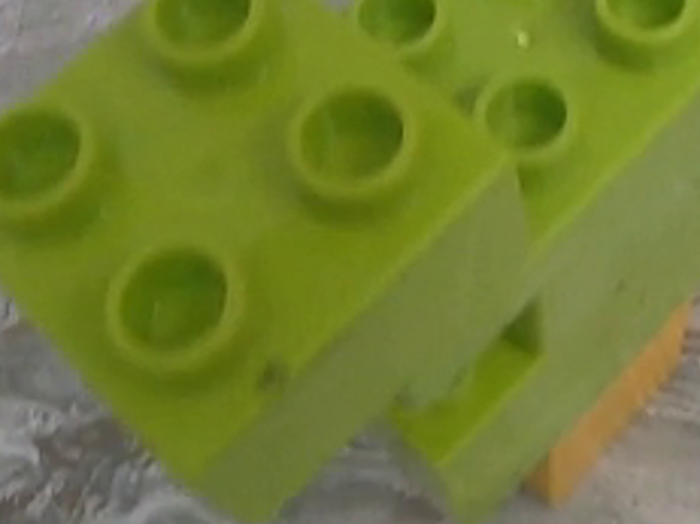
The lime-green four-stud lego brick at column 246, row 219 or the lime-green six-stud plastic lego brick at column 604, row 4, which one's closer? Tell me briefly.
Closer: the lime-green four-stud lego brick
Please check if the lime-green four-stud lego brick at column 246, row 219's width goes beyond 0.01 metres. Write 1 for yes and 0 for no.
1
How much is the distance from the lime-green four-stud lego brick at column 246, row 219 to the lime-green six-stud plastic lego brick at column 604, row 4? Answer in a sentence.
I'd say 0.04 metres.
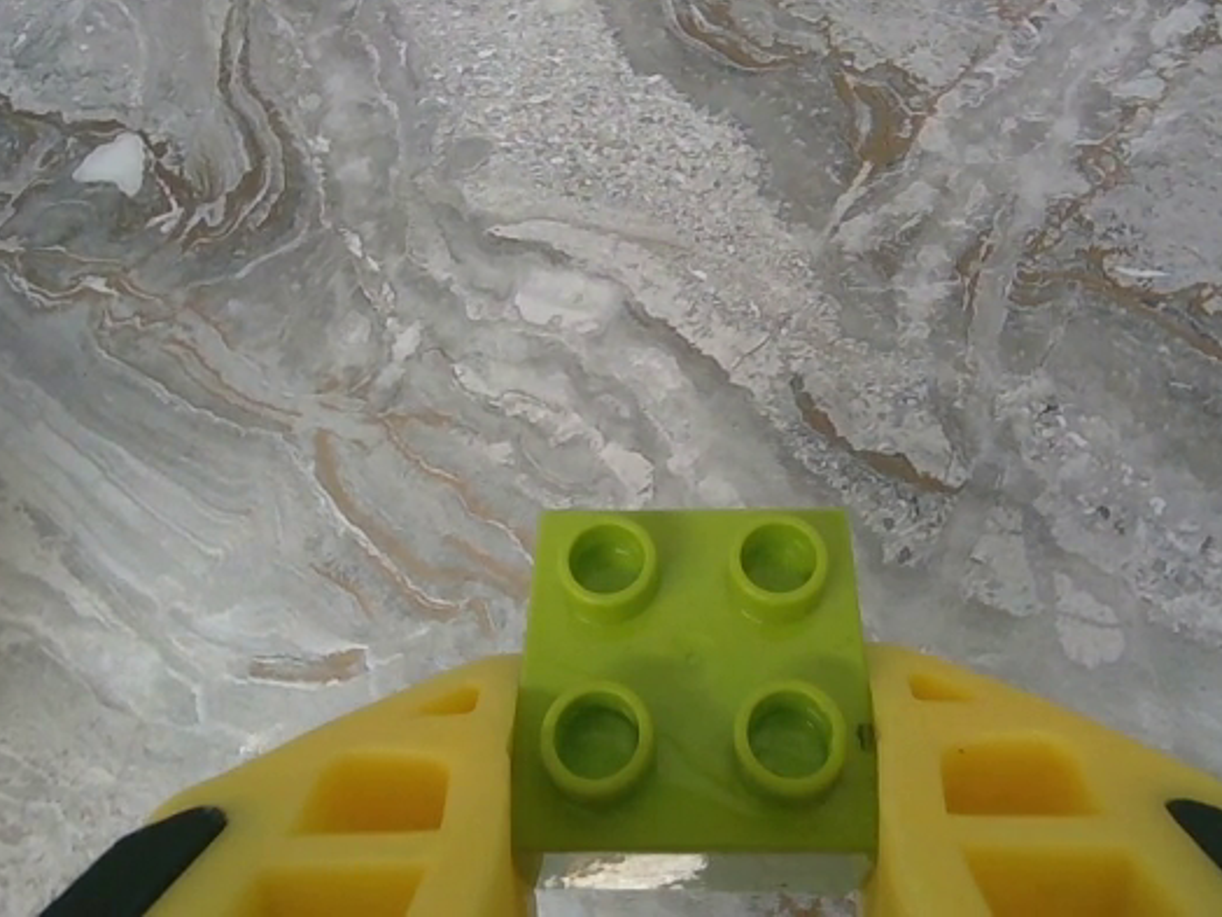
Please check if the studded lime-green brick at column 693, row 708's width goes beyond 0.059 metres. Write 1 for yes and 0 for no.
0
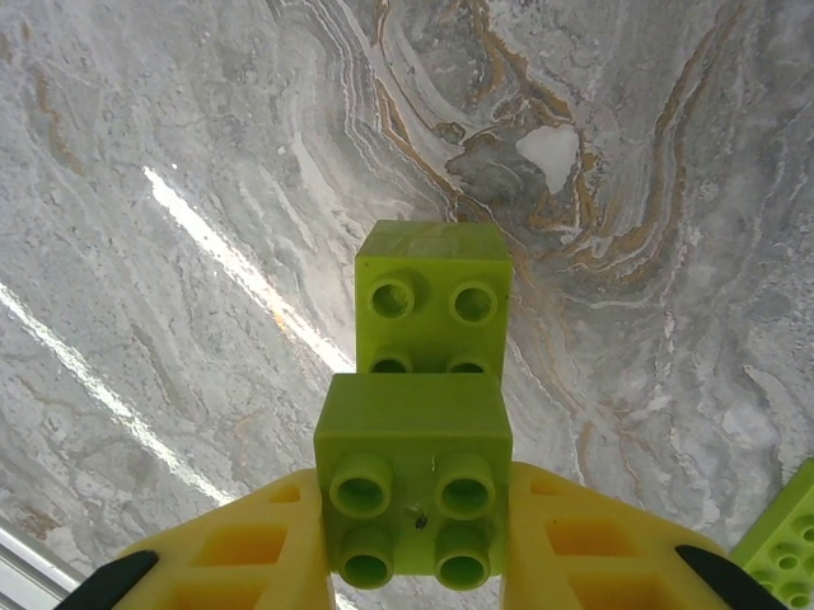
Please check if the lime-green square brick at column 413, row 447's width goes beyond 0.05 metres. Write 1 for yes and 0 for no.
0
